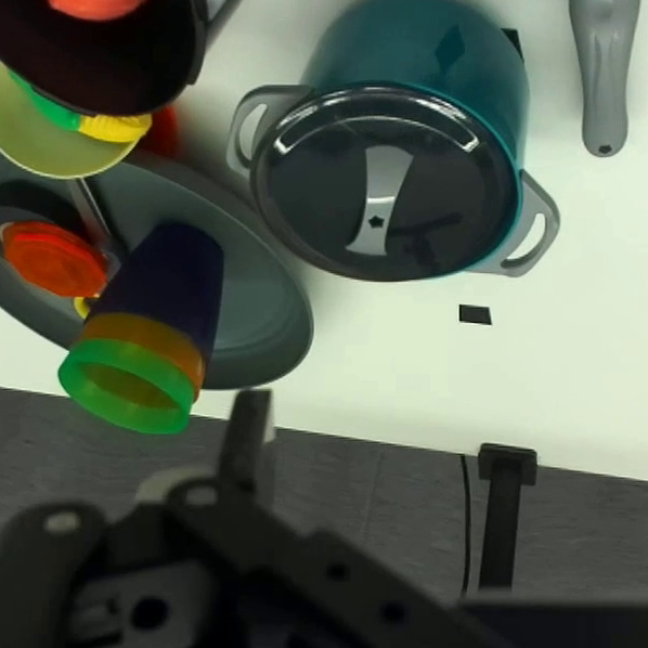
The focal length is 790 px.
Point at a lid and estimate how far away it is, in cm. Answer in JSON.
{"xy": [386, 186], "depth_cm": 33.4}
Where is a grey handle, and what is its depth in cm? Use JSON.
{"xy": [535, 206], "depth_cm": 34.1}
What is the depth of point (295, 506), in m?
1.03
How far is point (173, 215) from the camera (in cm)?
48.6
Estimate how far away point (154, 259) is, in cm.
46.5
